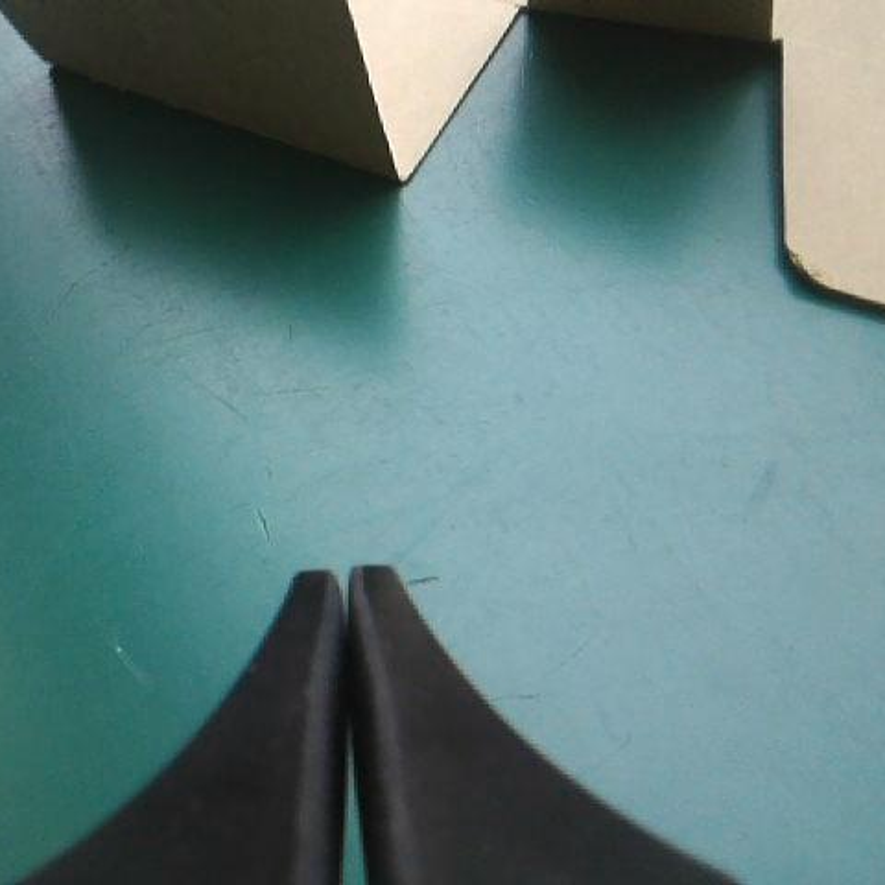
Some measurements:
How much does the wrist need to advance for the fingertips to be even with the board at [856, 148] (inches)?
9.2 in
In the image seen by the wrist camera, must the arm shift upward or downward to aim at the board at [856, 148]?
up
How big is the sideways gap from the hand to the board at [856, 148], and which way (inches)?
7.3 in to the right
